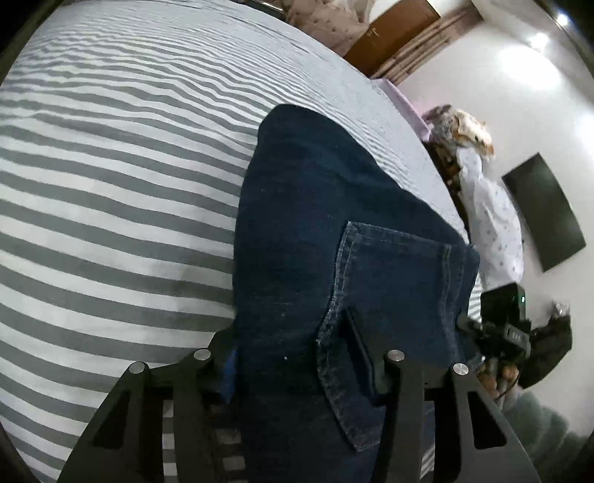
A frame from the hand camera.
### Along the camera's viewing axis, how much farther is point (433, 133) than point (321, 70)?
49.4 in

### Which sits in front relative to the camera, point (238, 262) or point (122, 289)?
Point (122, 289)

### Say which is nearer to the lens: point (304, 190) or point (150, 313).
Point (150, 313)

